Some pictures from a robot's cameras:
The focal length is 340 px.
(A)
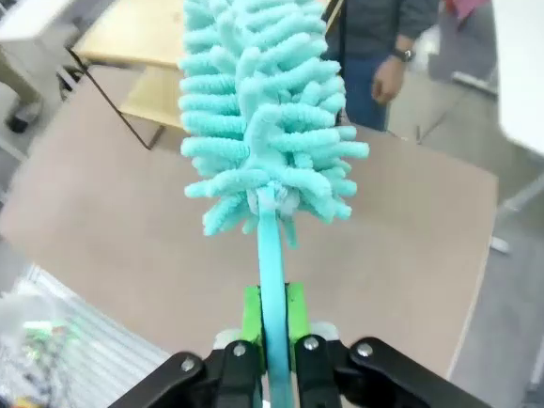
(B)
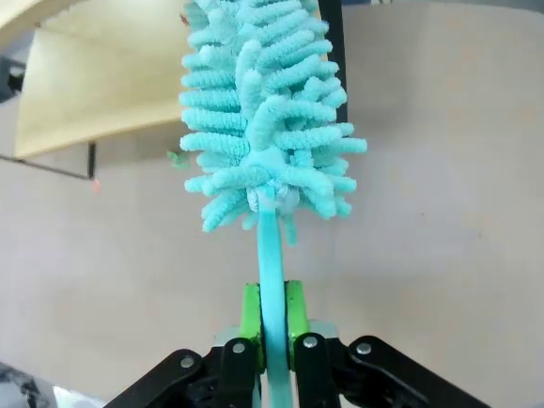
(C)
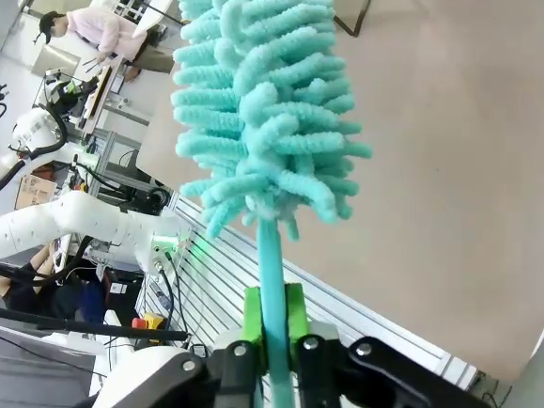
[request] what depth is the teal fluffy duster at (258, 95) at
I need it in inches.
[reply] 4.2 inches
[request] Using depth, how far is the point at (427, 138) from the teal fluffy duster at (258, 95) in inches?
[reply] 14.6 inches
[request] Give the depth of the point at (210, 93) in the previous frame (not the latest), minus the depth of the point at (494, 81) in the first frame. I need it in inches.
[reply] -55.9 inches
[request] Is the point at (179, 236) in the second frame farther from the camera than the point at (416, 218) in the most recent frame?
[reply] yes
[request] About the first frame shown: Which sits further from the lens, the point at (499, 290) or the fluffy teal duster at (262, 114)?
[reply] the point at (499, 290)
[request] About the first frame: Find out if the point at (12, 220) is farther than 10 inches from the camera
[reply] yes
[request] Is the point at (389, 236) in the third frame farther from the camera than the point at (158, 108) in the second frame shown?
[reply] yes
